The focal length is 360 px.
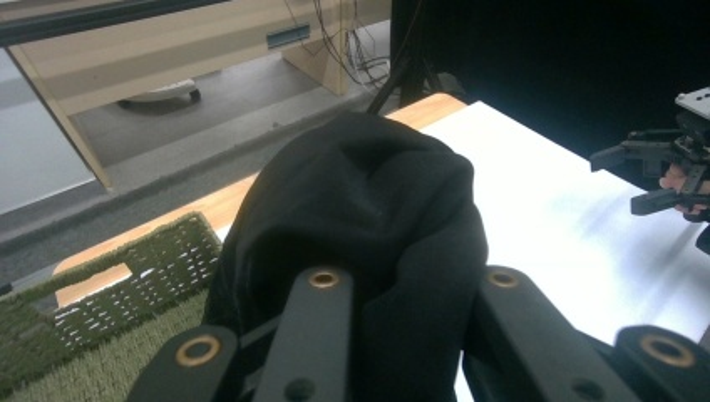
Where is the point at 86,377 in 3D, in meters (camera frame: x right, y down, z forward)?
(-0.281, 0.184, 0.376)

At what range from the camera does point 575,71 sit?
45.75 inches

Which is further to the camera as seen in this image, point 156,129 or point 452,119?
point 156,129

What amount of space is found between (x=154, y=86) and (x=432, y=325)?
5.122 feet

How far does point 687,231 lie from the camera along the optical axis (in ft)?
1.763

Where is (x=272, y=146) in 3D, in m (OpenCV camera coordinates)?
(-0.375, -0.246, 1.636)

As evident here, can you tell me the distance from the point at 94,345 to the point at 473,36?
1.608 metres

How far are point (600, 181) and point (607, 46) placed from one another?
26.85 inches

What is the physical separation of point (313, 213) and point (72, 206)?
166.3 cm

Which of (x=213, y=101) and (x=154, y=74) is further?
(x=213, y=101)

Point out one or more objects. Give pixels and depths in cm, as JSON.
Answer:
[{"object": "black cloth", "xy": [369, 201], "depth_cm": 8.8}, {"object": "green basket", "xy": [126, 293], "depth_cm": 39.3}]

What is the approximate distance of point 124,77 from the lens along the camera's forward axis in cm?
127.1

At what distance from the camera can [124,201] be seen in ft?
4.558

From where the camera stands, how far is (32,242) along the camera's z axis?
1250 mm

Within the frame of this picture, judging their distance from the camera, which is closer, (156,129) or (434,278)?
(434,278)

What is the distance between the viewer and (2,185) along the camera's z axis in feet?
3.900

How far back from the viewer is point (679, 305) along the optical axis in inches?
17.91

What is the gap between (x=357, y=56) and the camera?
186.9 cm
